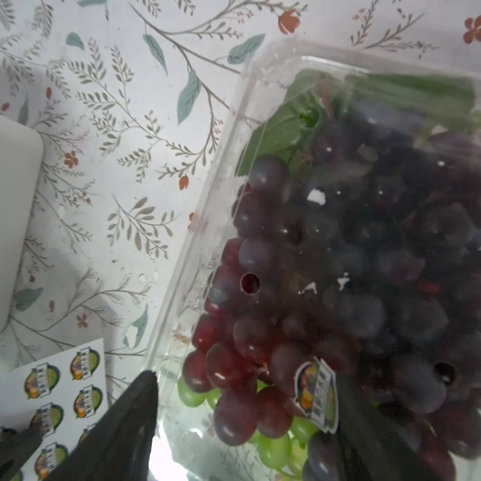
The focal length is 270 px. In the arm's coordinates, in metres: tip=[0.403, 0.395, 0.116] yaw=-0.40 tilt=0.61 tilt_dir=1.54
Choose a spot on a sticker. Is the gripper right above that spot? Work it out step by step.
Sticker: pixel (316, 393)
Going straight down, the gripper lands at: (258, 363)
Gap right in the image ≈ 0.024 m
Gap up in the image ≈ -0.006 m
Image right, in the arm's axes = (cos(yaw), sin(yaw)) = (cos(-0.40), sin(-0.40)) = (0.921, -0.389)
Image up, in the arm's axes = (-sin(yaw), cos(yaw)) = (0.389, 0.921)
Move = gap right × image right + gap up × image up = 0.024 × (0.921, -0.389) + (-0.006) × (0.389, 0.921) = (0.020, -0.015) m
Goal = tip + move = (0.403, 0.395) + (0.020, -0.015) = (0.423, 0.380) m
Distance to move = √(0.020² + (-0.015)²) = 0.025 m
Lined up (within 0.02 m)? 0.025 ≥ 0.02, so no
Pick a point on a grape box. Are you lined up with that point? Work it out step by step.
Grape box: pixel (402, 250)
Going straight down, the gripper lands at: (258, 363)
Gap right in the image ≈ 0.057 m
Gap up in the image ≈ 0.046 m
Image right, in the arm's axes = (cos(yaw), sin(yaw)) = (cos(-0.40), sin(-0.40)) = (0.921, -0.389)
Image up, in the arm's axes = (-sin(yaw), cos(yaw)) = (0.389, 0.921)
Move = gap right × image right + gap up × image up = 0.057 × (0.921, -0.389) + 0.046 × (0.389, 0.921) = (0.070, 0.020) m
Goal = tip + move = (0.403, 0.395) + (0.070, 0.020) = (0.473, 0.415) m
Distance to move = √(0.070² + 0.020²) = 0.073 m
Lined up (within 0.02 m)? 0.073 ≥ 0.02, so no
